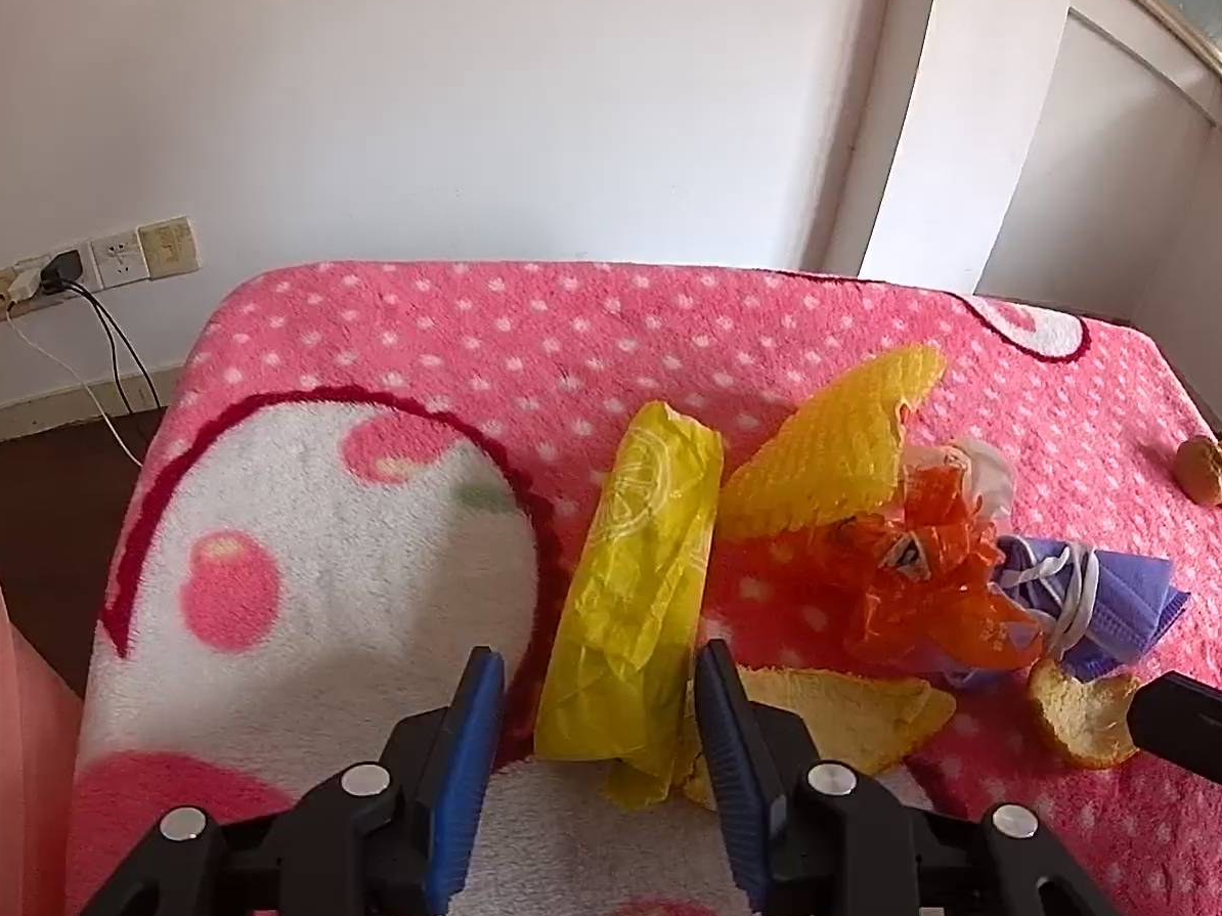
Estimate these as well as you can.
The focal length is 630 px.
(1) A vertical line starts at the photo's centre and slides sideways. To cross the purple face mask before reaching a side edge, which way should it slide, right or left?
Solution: Right.
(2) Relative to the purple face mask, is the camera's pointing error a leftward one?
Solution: Yes.
